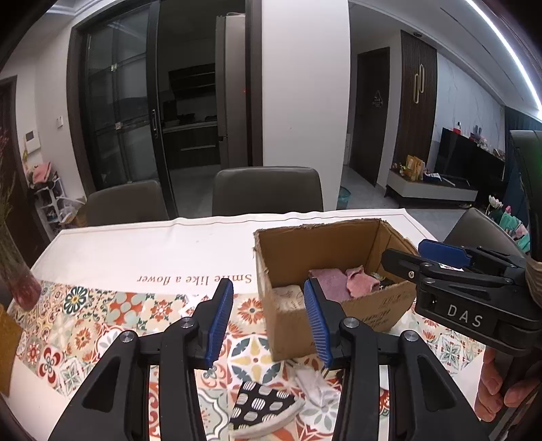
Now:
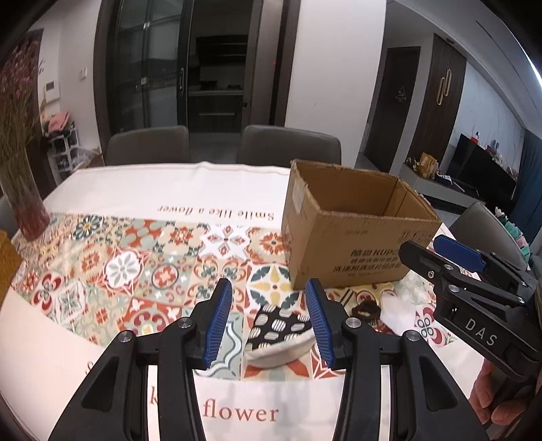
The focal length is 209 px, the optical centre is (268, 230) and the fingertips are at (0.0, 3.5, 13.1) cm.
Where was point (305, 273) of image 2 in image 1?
[280, 352]
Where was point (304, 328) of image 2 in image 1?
[281, 407]
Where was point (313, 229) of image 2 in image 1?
[276, 322]
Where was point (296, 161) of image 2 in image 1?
[259, 232]
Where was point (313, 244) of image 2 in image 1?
[280, 335]
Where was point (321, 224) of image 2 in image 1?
[283, 319]
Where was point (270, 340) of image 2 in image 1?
[248, 421]
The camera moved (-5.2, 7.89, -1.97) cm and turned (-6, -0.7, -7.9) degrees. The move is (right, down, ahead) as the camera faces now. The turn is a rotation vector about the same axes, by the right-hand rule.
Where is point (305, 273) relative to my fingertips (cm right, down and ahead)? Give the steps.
Same point in image 1: (280, 352)
Lens distortion: too large to triangulate
Depth: about 28.6 cm
Right of the camera: about 5.2 cm
Down from the camera: about 6.0 cm
From the fingertips = (right, down, depth) - fingertips = (5.2, 6.0, 28.6) - (0.0, 3.5, 13.1) = (5.2, 2.5, 15.5) cm
Between the fingers? no
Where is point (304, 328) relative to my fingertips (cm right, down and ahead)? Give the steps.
Same point in image 1: (281, 407)
Lens distortion: too large to triangulate
Depth: about 22.7 cm
Right of the camera: about 4.2 cm
Down from the camera: about 11.6 cm
From the fingertips = (right, down, depth) - fingertips = (4.2, 11.6, 22.7) - (0.0, 3.5, 13.1) = (4.2, 8.1, 9.6) cm
Between the fingers? no
